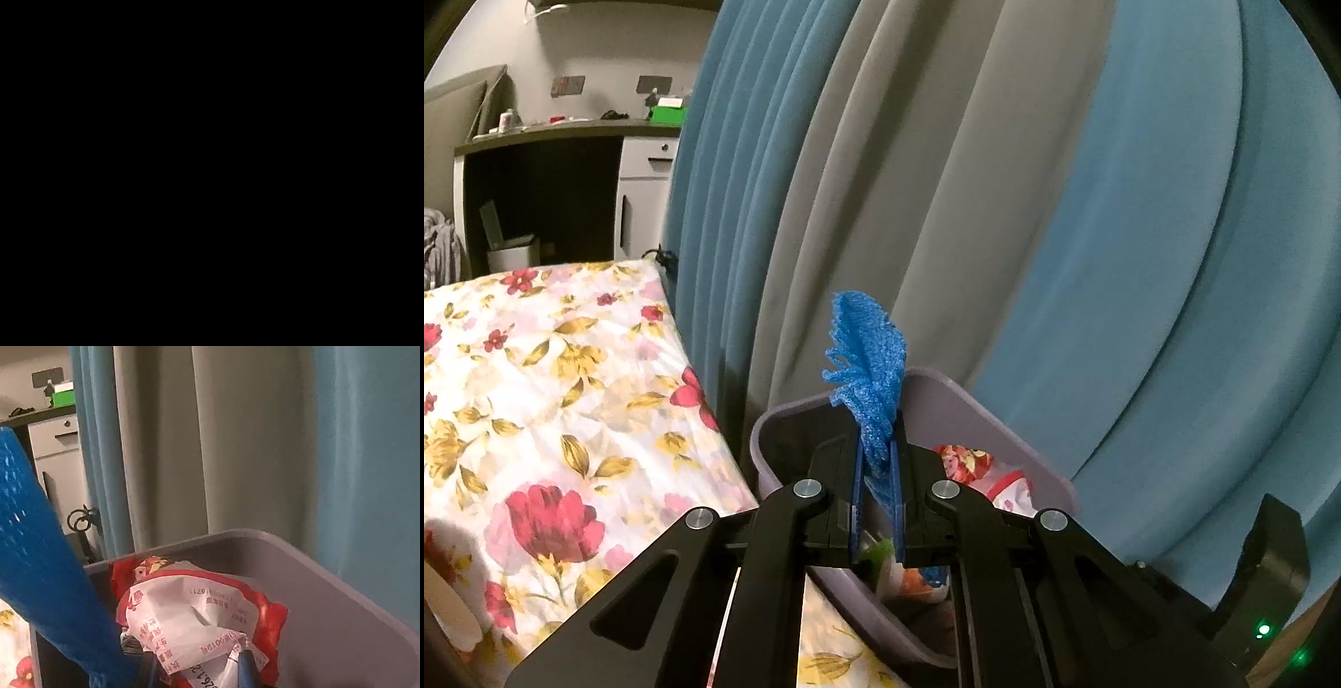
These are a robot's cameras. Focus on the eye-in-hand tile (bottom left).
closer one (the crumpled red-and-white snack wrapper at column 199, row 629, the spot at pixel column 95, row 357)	The crumpled red-and-white snack wrapper at column 199, row 629.
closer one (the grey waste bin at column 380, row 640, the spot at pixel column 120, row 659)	The spot at pixel column 120, row 659.
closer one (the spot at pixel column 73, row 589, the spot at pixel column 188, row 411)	The spot at pixel column 73, row 589.
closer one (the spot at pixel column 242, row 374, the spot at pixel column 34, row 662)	The spot at pixel column 34, row 662.
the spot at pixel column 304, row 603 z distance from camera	283 millimetres.
